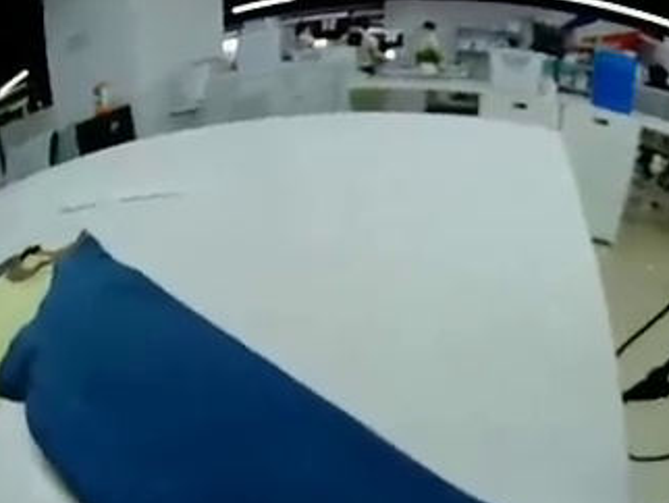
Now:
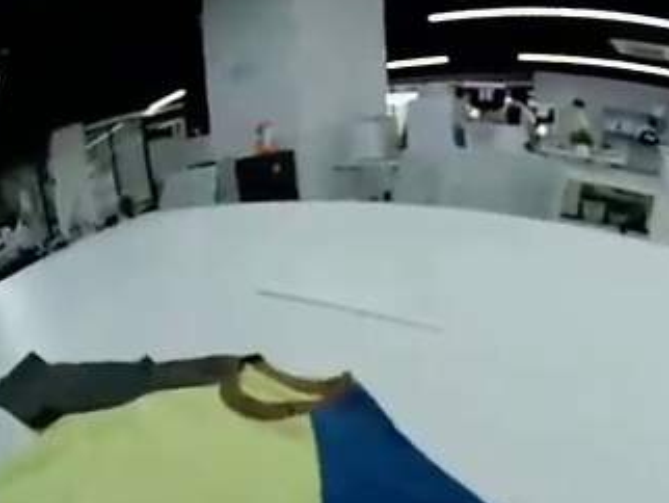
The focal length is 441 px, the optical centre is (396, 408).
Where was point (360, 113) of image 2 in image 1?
[193, 58]
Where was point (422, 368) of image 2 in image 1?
[149, 220]
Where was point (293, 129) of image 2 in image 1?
[131, 86]
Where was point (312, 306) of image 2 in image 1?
[91, 209]
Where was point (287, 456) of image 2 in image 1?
[29, 288]
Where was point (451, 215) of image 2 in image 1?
[242, 124]
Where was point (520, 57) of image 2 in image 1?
out of view
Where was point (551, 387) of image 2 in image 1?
[242, 204]
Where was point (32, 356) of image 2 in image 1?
out of view
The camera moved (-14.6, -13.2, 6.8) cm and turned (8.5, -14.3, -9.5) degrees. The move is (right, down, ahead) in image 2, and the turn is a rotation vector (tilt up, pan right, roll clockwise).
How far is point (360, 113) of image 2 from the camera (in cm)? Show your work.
Match in image 1: (193, 58)
Lens distortion: too large to triangulate
Depth by eye ≈ 286.2 cm
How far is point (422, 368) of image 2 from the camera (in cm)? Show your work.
Match in image 1: (149, 220)
Lens distortion: too large to triangulate
Depth by eye ≈ 38.5 cm
